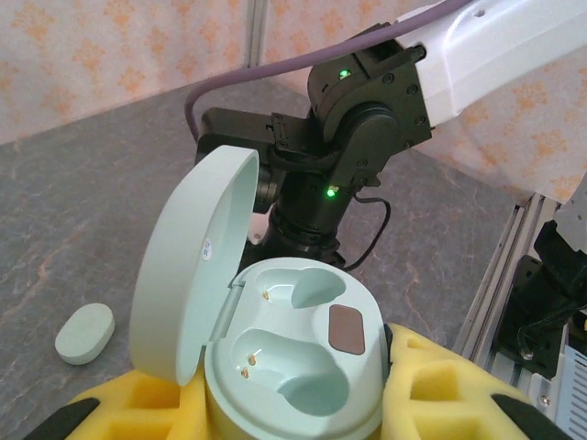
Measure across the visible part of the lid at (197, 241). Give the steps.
Actual size ≈ 4.8 cm
Edge pixels: (151, 373), (231, 147)
Size in pixels = √((231 - 151)² + (373 - 147)²) = 240 px
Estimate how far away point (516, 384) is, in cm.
40.8
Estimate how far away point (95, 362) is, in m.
0.354
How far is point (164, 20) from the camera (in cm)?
70.4
